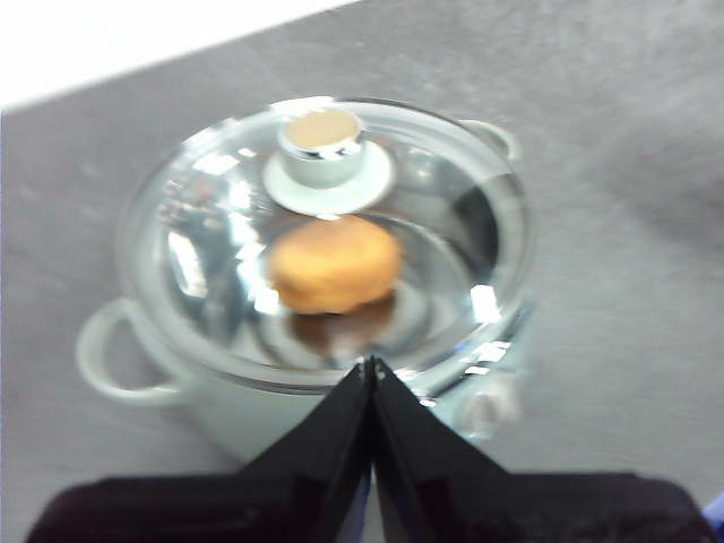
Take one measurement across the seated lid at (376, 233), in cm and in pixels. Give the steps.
Actual size ≈ 23.2 cm
Endpoints: (121, 271), (525, 211)
Size in pixels = √((525 - 121)² + (271 - 211)²) = 408 px
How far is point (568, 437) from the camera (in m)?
0.351
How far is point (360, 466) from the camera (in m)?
0.106
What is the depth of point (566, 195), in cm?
50.9
